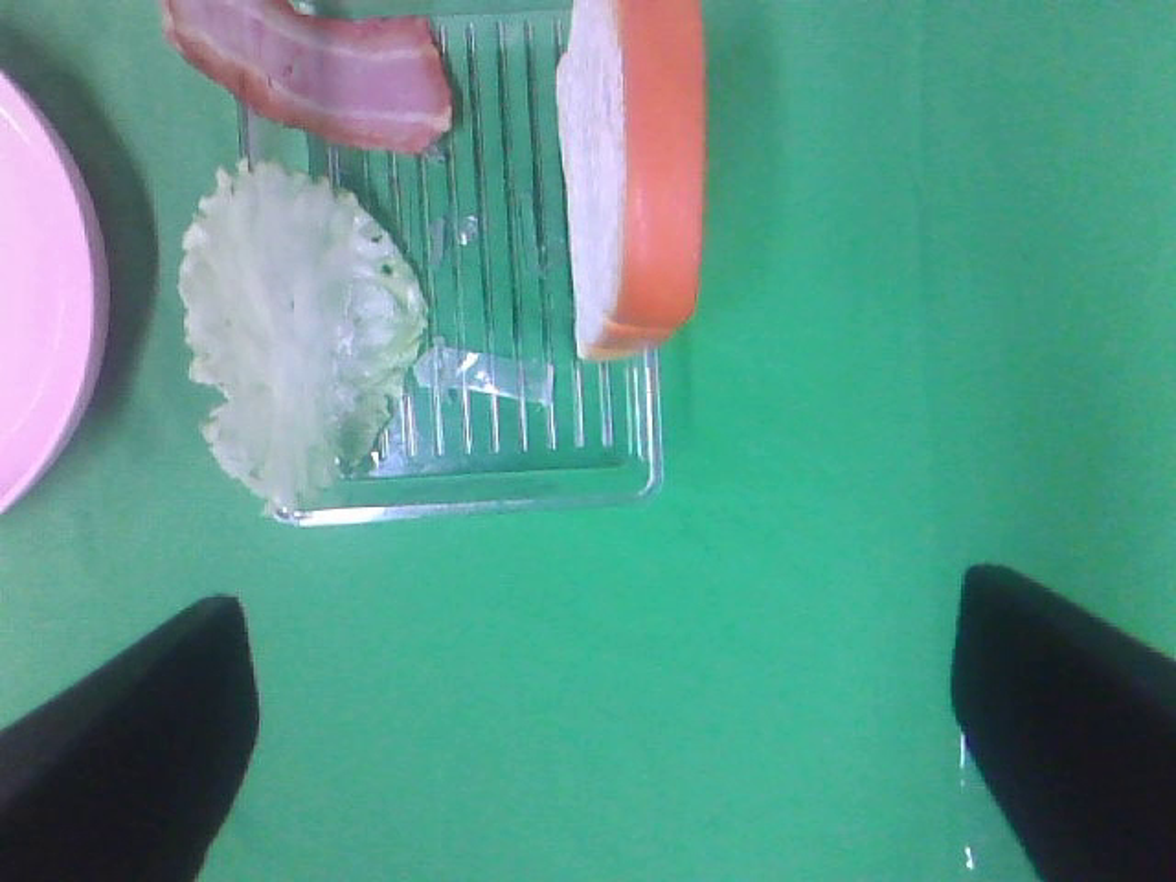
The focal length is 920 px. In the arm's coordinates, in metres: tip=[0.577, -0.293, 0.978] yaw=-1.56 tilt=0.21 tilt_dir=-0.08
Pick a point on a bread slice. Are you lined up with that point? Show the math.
Bread slice: pixel (631, 81)
Spot straight below the gripper: (560, 395)
Offset right in the image ≈ 0.012 m
Offset up in the image ≈ 0.088 m
Image right, in the arm's axes = (cos(yaw), sin(yaw)) = (cos(-1.56), sin(-1.56)) = (0.011, -1.000)
Image up, in the arm's axes = (-sin(yaw), cos(yaw)) = (1.000, 0.011)
Move = offset right · image right + offset up · image up = 0.012 · (0.011, -1.000) + 0.088 · (1.000, 0.011) = (0.088, -0.011) m
Goal = tip + move = (0.577, -0.293) + (0.088, -0.011) = (0.665, -0.304) m
Length of the move = √(0.088² + (-0.011)²) = 0.089 m
Lined up (within 0.02 m)? 0.089 ≥ 0.02, so no
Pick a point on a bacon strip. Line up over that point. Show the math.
Bacon strip: pixel (361, 83)
Spot straight below the gripper: (560, 395)
Offset right in the image ≈ -0.075 m
Offset up in the image ≈ 0.114 m
Image right, in the arm's axes = (cos(yaw), sin(yaw)) = (cos(-1.56), sin(-1.56)) = (0.011, -1.000)
Image up, in the arm's axes = (-sin(yaw), cos(yaw)) = (1.000, 0.011)
Move = offset right · image right + offset up · image up = -0.075 · (0.011, -1.000) + 0.114 · (1.000, 0.011) = (0.113, 0.076) m
Goal = tip + move = (0.577, -0.293) + (0.113, 0.076) = (0.690, -0.217) m
Length of the move = √(0.113² + 0.076²) = 0.136 m
Lined up before the move (within 0.02 m)? 0.136 ≥ 0.02, so no
